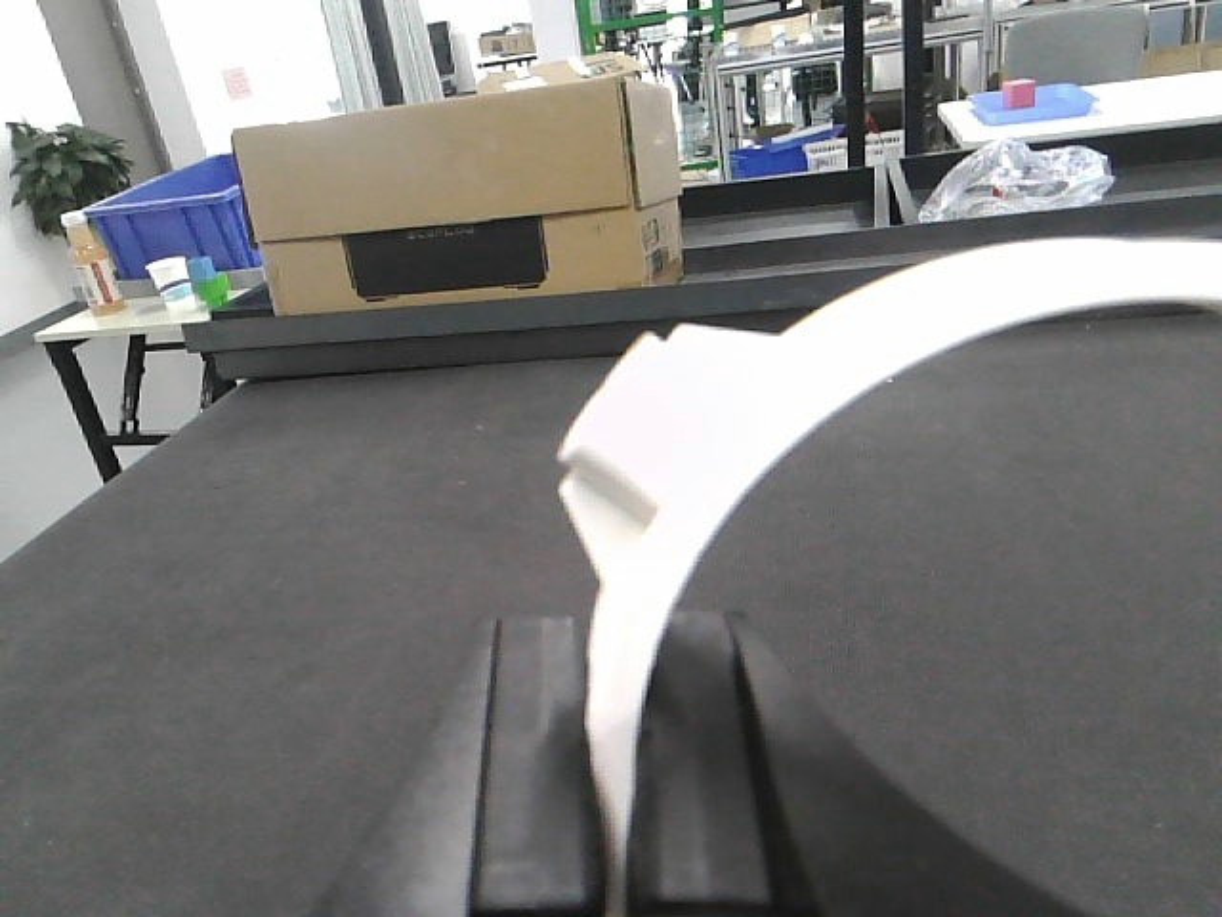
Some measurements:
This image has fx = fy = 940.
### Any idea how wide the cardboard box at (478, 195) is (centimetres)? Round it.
Around 21 centimetres

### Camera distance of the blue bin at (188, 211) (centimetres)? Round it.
Around 171 centimetres

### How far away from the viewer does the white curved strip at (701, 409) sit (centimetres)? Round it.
Around 10 centimetres

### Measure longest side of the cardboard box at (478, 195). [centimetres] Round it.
Around 49 centimetres

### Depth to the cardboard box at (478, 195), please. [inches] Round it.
Around 40 inches

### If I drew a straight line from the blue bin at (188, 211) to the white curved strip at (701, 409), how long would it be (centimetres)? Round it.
Around 183 centimetres

